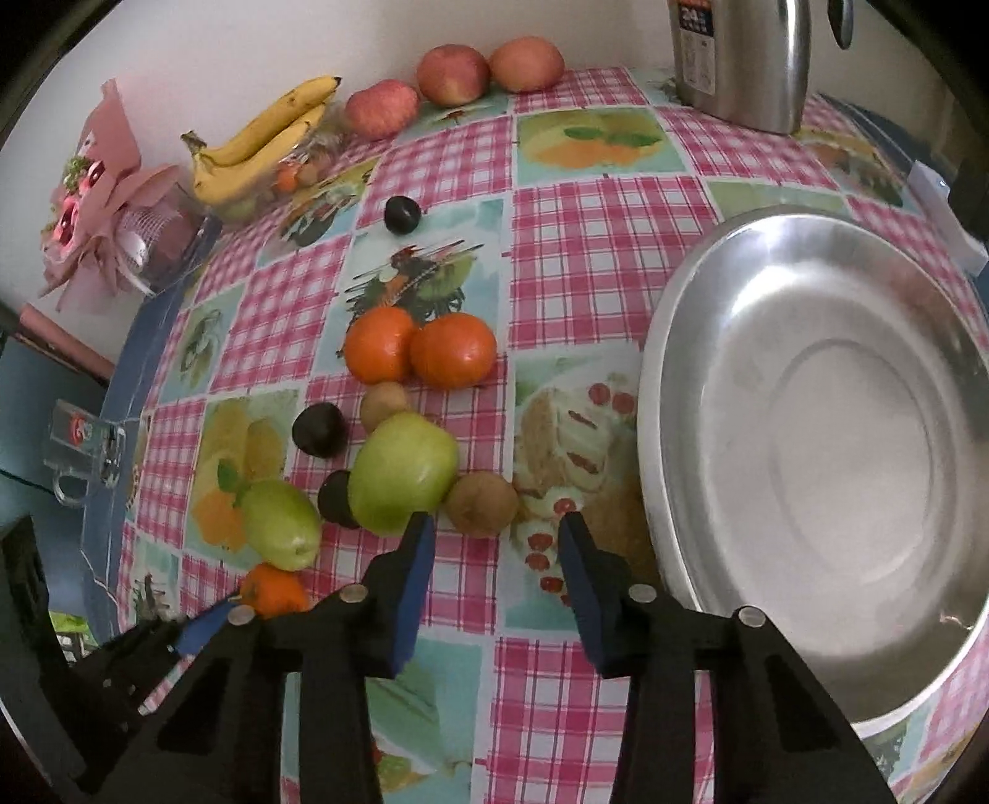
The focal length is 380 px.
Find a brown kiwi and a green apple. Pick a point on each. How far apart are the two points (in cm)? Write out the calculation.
Brown kiwi: at (482, 501), depth ≈ 13.3 cm
Green apple: at (403, 473), depth ≈ 13.2 cm
Offset in the image plane ≈ 3.0 cm
Depth offset = 13.3 − 13.2 = 0.1 cm
Straight-line distance = √(offset in the image plane² + depth offset²) = √(3.0² + 0.1²) = 3.0 cm
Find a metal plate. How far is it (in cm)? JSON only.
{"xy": [815, 386], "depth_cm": 12.4}
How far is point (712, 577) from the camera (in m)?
0.11
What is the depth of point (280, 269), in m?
0.27
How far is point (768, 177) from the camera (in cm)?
16.2
